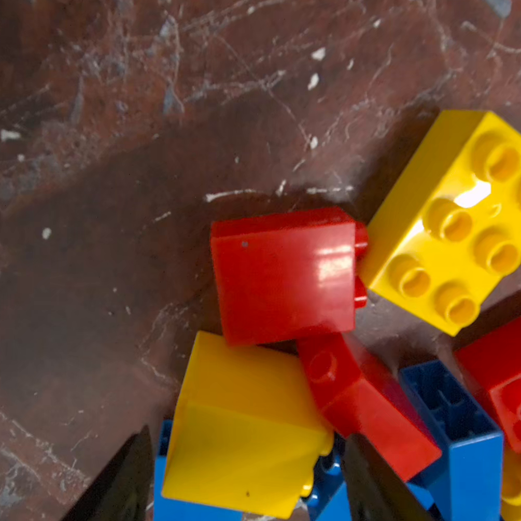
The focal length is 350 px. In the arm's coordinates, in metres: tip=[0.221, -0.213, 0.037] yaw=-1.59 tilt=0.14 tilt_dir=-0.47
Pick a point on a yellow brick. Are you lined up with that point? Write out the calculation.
Yellow brick: at (237, 420)
Spot straight below the gripper: (245, 456)
Gap right in the image ≈ -0.001 m
Gap up in the image ≈ 0.012 m
Image right, in the arm's axes = (cos(yaw), sin(yaw)) = (cos(-1.59), sin(-1.59)) = (-0.019, -1.000)
Image up, in the arm's axes = (-sin(yaw), cos(yaw)) = (1.000, -0.019)
Move = gap right * image right + gap up * image up = -0.001 * (-0.019, -1.000) + 0.012 * (1.000, -0.019) = (0.012, 0.001) m
Goal = tip + move = (0.221, -0.213) + (0.012, 0.001) = (0.233, -0.212) m
Length of the move = sqrt(0.012^2 + 0.001^2) = 0.012 m
Lined up (within 0.02 m)? 0.012 < 0.02, so yes
